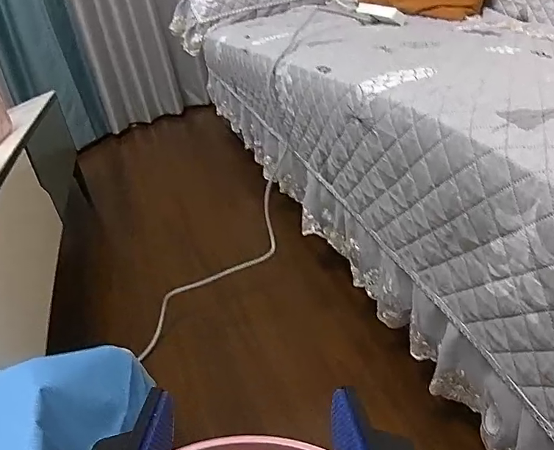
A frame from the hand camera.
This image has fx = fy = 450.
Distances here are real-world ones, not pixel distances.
point column 219, row 337 ↔ point column 100, row 329 distance: 27.4 cm
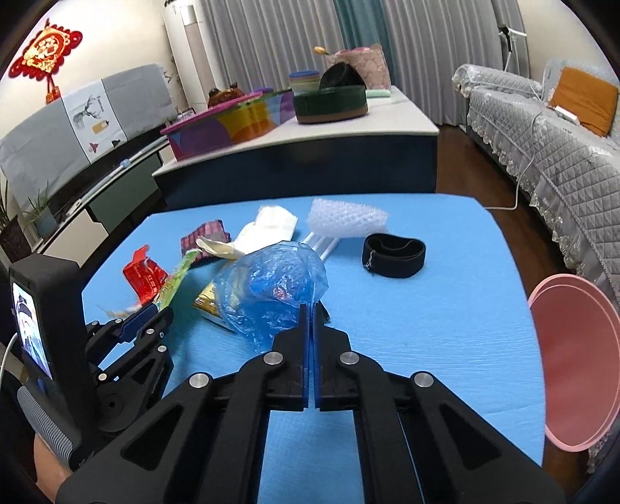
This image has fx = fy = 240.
point column 254, row 103 ↔ point column 405, row 298 distance: 39.3 cm
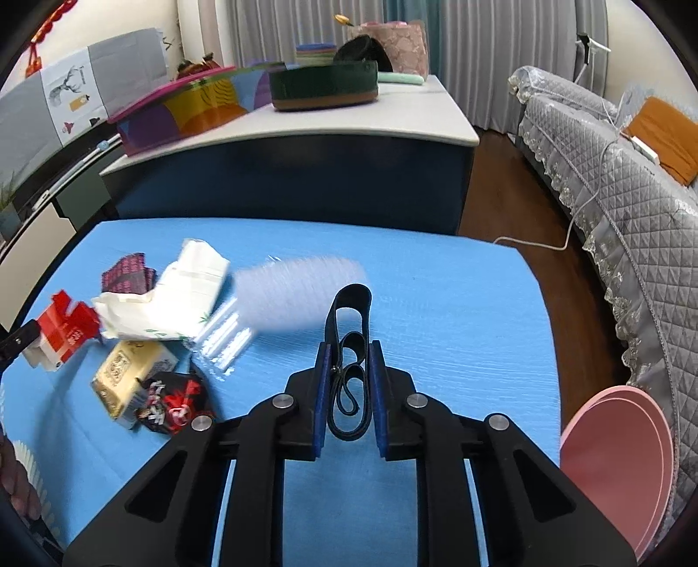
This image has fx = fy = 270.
point column 544, row 392 ↔ point column 496, row 210 distance: 86.2 cm
